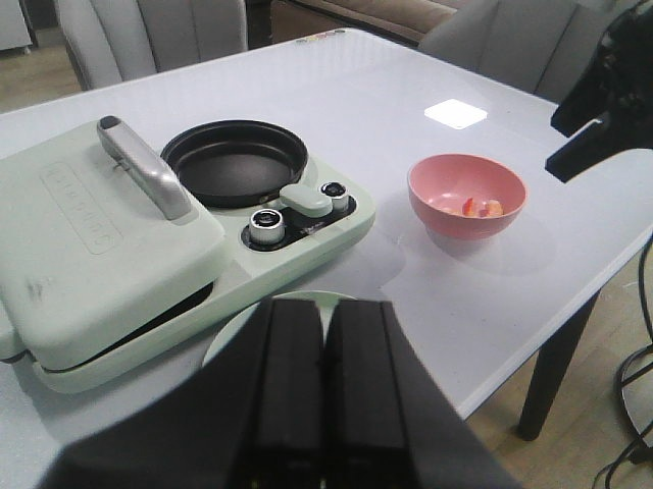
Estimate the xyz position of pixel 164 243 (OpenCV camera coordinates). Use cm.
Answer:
(-13.0, 1.7, 40.5)

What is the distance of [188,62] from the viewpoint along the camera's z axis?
1406 mm

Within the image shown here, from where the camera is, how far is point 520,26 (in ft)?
3.465

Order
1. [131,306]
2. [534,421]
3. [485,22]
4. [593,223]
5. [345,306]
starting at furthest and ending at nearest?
[534,421] > [485,22] > [593,223] > [131,306] > [345,306]

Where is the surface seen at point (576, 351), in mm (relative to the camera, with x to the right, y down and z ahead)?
(729, 376, 1481)

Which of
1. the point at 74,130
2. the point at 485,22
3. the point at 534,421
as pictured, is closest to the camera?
the point at 74,130

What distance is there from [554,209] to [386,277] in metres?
0.266

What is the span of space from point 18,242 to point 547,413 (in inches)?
46.56

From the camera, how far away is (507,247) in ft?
1.937

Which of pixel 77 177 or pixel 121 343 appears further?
pixel 77 177

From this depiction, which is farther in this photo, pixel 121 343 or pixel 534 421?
pixel 534 421

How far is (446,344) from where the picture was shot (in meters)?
0.476

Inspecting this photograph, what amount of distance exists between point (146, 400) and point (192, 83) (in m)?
0.654

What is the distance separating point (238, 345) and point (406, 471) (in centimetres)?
3.8

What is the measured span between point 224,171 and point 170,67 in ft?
3.078

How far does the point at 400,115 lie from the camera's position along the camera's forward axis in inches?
33.47

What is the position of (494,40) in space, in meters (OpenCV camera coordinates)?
(0.365, -0.401, 1.107)

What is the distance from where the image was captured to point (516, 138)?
0.799m

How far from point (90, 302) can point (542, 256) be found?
1.539 ft

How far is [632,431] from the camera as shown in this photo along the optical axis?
128.9 centimetres

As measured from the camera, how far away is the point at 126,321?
378mm

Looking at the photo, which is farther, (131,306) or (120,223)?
(120,223)

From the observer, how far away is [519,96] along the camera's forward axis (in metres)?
0.924
